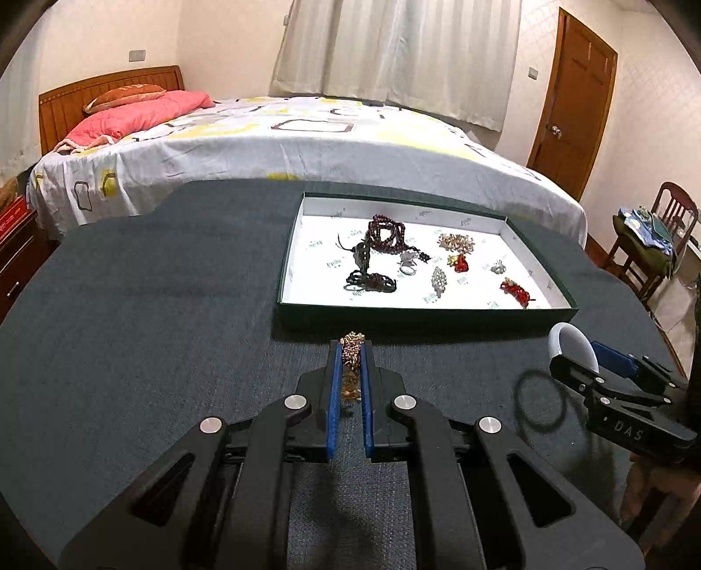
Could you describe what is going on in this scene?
A black gripper with blue-edged jaws is holding a sparkly gold-coloured ornament above a dark cloth surface. Ahead of it is a shallow box with a white interior holding jewellery, and another gripper at the right holds a pale ring-shaped object. Behind them is a bedroom with a bed, curtains and a brown door.
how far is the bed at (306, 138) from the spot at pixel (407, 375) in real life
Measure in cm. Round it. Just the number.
50
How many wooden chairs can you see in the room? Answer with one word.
One
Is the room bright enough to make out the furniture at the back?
Yes, the room is well lit and the furniture in the background is easy to make out.
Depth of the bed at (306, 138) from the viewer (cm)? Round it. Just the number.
50
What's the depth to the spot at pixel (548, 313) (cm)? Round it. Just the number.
23
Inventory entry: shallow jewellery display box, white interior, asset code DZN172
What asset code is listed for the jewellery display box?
The asset code listed for the display box is DZN172.
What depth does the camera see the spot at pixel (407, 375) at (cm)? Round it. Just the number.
20
